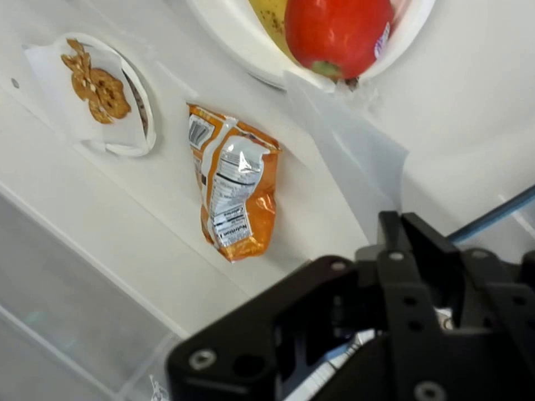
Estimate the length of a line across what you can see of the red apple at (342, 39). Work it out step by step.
True size ≈ 7.0 cm
Edge pixels: (286, 39), (387, 39)
Size in pixels = 387 - 286 = 101 px
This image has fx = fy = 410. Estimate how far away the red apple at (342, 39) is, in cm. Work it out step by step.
Depth = focal length × true size / size in pixels = 410 × 7.0 / 101 = 28.4 cm
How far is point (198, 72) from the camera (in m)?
0.41
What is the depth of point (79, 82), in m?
0.47
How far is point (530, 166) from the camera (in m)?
0.33
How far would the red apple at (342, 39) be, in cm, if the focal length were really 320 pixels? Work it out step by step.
Depth = focal length × true size / size in pixels = 320 × 7.0 / 101 = 22.2 cm
